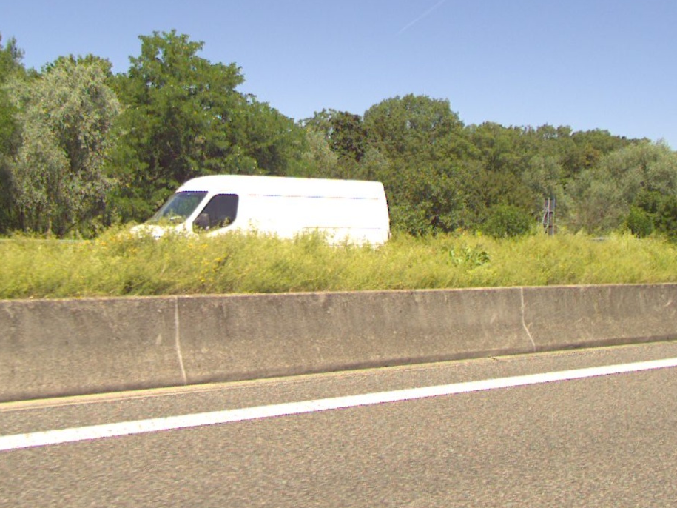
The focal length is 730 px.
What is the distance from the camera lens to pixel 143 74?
34.0 metres

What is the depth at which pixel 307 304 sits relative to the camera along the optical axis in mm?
8117

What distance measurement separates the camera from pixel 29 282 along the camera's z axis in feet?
21.4

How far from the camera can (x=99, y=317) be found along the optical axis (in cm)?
659

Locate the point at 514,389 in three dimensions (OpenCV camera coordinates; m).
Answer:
(1.65, 1.24, 7.32)

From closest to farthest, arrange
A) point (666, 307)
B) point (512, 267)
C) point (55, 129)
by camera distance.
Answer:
point (512, 267) → point (666, 307) → point (55, 129)

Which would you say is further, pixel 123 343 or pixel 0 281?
pixel 123 343

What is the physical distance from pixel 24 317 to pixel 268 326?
2599 millimetres

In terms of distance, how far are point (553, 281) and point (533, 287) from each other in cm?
47

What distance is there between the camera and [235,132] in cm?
3487

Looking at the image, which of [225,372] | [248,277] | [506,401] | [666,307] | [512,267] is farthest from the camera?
[666,307]

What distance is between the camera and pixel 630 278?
12.1m

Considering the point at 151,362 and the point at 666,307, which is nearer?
the point at 151,362

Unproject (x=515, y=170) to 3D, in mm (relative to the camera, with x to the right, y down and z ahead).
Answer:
(16627, -7712, 72460)

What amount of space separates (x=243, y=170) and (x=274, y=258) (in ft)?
86.0

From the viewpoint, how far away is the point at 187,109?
106 feet

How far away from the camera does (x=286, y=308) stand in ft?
26.0

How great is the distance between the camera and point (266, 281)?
7.91 meters

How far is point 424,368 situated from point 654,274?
6303 mm

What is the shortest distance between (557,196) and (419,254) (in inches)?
2591

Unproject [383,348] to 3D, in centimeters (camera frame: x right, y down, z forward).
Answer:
(49, 104, 858)

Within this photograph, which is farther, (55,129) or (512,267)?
(55,129)

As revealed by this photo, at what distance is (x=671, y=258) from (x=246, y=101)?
2453 centimetres
